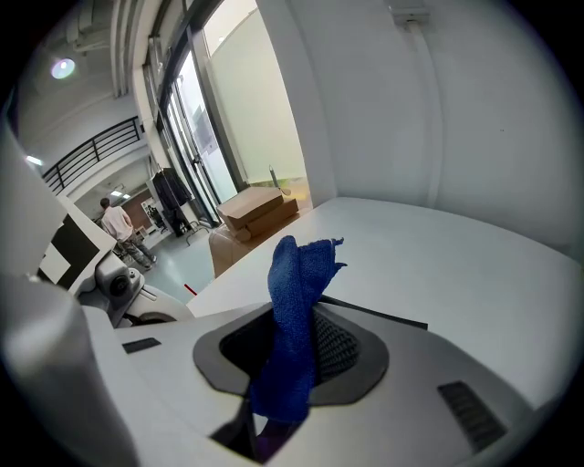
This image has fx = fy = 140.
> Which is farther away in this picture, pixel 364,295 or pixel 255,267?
Pixel 255,267 is further away.
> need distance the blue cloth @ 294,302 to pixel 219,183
The distance is about 71.1 inches.
